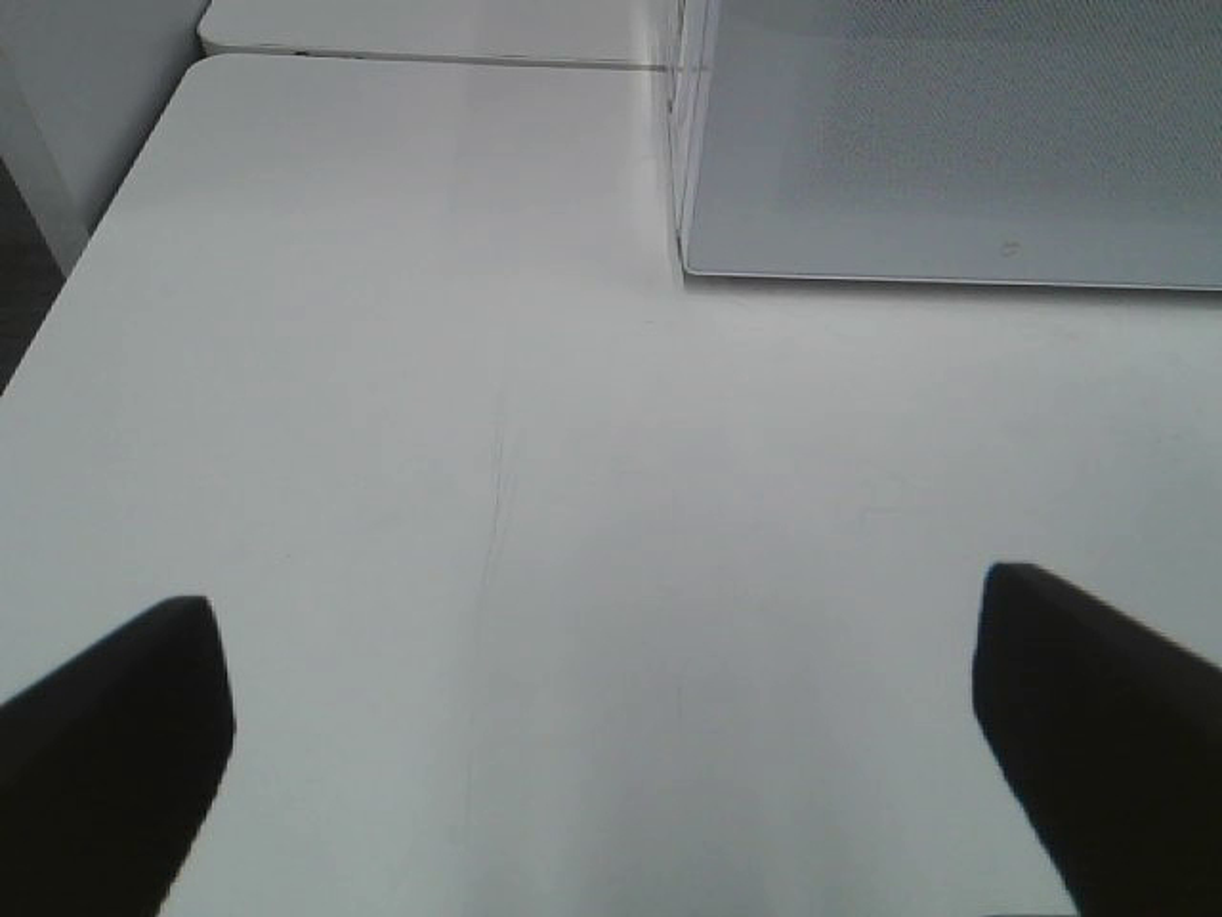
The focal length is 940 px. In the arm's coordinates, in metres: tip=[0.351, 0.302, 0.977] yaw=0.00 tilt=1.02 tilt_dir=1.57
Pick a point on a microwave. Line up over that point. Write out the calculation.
Microwave: at (955, 134)
Where the gripper would land: below the image
Error right in the image: about 0.174 m
Error up in the image: about 0.346 m
Image right, in the arm's axes = (cos(yaw), sin(yaw)) = (cos(0.00), sin(0.00)) = (1.000, 0.000)
Image up, in the arm's axes = (-sin(yaw), cos(yaw)) = (0.000, 1.000)
Move = error right * image right + error up * image up = 0.174 * (1.000, 0.000) + 0.346 * (0.000, 1.000) = (0.174, 0.346) m
Target = tip + move = (0.351, 0.302) + (0.174, 0.346) = (0.525, 0.648) m
Length of the move = sqrt(0.174^2 + 0.346^2) = 0.387 m
Lined up to begin with (within 0.02 m)? 0.387 >= 0.02, so no
